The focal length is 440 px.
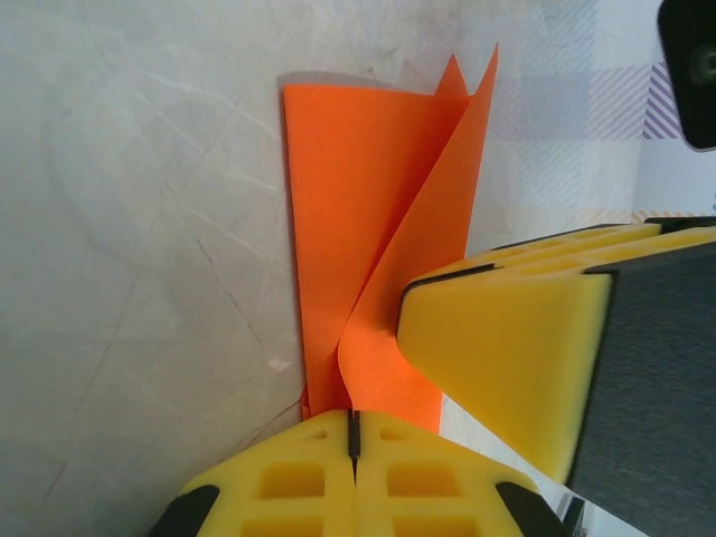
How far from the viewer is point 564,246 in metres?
0.101

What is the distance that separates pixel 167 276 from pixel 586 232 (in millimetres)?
105

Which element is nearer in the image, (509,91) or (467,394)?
(467,394)

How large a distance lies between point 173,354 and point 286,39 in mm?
53

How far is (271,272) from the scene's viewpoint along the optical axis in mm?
76

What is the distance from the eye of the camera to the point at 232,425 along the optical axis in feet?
0.242

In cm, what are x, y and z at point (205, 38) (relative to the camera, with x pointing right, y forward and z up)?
(-2.0, 6.0, 3.2)

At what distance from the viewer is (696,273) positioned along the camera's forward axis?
0.209 feet

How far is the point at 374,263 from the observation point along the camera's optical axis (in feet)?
0.318

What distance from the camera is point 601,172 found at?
312 millimetres

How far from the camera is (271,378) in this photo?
79 mm

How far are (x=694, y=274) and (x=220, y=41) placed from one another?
0.251 feet

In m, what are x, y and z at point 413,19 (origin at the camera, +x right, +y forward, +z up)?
(0.014, 0.099, 0.057)

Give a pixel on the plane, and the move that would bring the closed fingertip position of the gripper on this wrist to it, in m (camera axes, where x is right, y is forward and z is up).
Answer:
[358, 201], offset (0.001, -0.003, 0.049)

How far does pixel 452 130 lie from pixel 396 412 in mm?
74

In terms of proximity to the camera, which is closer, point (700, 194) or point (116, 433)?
point (116, 433)

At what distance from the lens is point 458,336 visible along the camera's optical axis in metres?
0.082

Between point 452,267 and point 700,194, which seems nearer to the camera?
point 452,267
